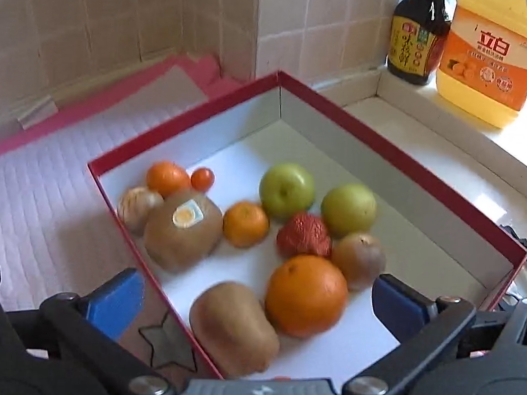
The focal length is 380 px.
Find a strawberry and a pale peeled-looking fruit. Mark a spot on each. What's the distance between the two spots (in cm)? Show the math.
Strawberry: pixel (303, 236), depth ≈ 28.2 cm
Pale peeled-looking fruit: pixel (138, 205), depth ≈ 30.6 cm
Gap across the image ≈ 13.6 cm
Depth gap = 30.6 − 28.2 = 2.4 cm
Total distance = √(gap across the image² + depth gap²) = √(13.6² + 2.4²) = 13.8 cm
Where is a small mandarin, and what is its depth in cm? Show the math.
Position in the image: (245, 223)
Edge pixels: (246, 200), (246, 248)
Span in pixels = 248 − 200 = 48 px
Actual span ≈ 4.0 cm
Distance from the camera = focal length × actual span ÷ span in pixels = 380 × 4.0 ÷ 48 = 31.7 cm
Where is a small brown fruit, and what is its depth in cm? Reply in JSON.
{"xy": [357, 260], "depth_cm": 26.4}
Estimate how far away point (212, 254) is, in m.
0.314
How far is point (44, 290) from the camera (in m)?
0.282
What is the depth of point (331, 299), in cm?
23.8
